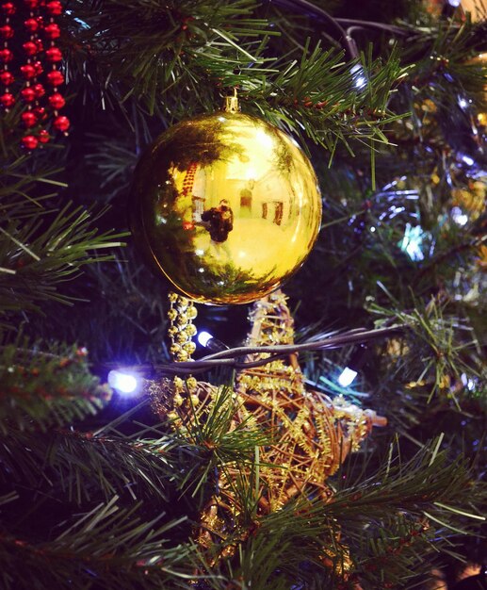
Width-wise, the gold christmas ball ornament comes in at 8.0 cm.
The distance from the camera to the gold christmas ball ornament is 42.0 cm.
